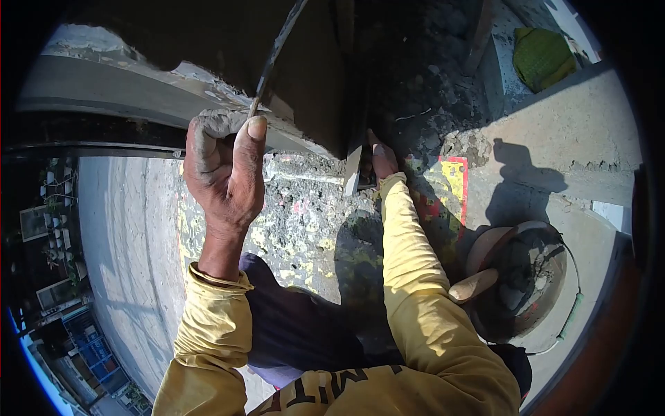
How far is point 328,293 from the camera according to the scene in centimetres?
61.5

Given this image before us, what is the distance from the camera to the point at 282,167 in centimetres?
58.6

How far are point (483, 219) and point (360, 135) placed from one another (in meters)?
0.39

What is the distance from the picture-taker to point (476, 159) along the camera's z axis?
0.45m

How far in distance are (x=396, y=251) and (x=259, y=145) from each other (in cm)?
29.9

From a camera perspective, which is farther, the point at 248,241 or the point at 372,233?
the point at 248,241

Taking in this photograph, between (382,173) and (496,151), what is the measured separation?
1.026 feet

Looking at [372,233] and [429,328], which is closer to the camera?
[429,328]

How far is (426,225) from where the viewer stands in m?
0.51

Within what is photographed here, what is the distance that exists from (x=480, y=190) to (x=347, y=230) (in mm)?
388

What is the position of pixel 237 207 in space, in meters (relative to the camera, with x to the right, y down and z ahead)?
(-0.073, -0.009, 0.169)

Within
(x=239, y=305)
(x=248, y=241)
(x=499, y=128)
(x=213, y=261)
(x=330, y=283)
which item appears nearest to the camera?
(x=213, y=261)

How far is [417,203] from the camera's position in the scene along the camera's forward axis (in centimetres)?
50.2

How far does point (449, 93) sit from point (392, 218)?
0.42 m

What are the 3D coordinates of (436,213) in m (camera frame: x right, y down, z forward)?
(0.289, -0.012, 0.493)

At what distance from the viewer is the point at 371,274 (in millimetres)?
564

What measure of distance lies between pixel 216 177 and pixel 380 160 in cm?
34.6

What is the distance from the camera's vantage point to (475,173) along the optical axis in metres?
0.44

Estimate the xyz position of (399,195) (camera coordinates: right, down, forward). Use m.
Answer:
(0.148, -0.044, 0.396)

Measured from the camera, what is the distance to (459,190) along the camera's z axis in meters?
0.47

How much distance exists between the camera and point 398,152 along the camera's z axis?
50.2cm

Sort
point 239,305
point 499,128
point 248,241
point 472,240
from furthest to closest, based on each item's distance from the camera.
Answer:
point 248,241
point 472,240
point 499,128
point 239,305

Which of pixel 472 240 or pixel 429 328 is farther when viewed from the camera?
pixel 472 240
